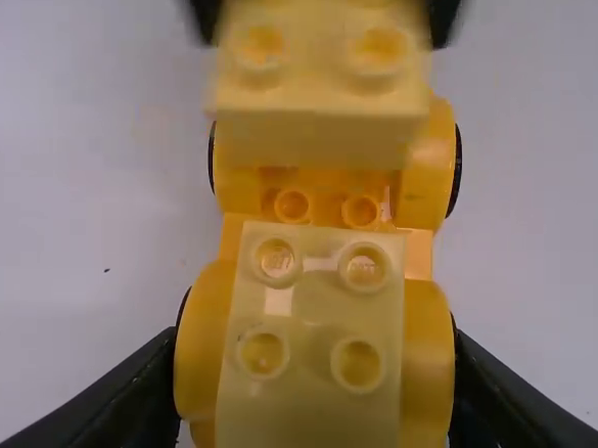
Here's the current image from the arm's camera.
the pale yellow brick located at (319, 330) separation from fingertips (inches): 1
